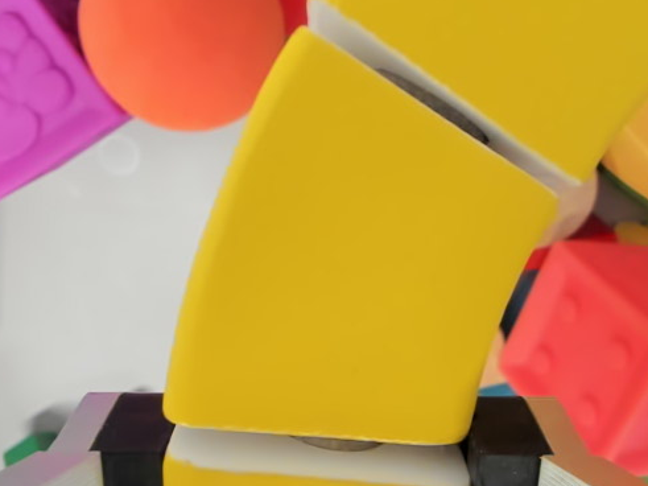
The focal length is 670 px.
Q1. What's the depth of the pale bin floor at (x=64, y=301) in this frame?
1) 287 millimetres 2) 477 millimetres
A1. 1)

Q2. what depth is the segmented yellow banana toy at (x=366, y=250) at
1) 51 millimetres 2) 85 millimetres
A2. 2)

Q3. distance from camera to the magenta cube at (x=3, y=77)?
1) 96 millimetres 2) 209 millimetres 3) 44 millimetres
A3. 2)

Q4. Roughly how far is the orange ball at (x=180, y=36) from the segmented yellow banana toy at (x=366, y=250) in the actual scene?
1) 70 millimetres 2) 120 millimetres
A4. 2)

